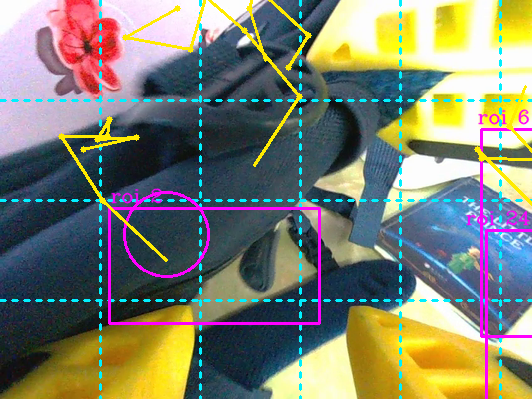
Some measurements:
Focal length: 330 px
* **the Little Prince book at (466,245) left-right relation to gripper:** right
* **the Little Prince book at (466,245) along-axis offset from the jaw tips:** 0.216 m
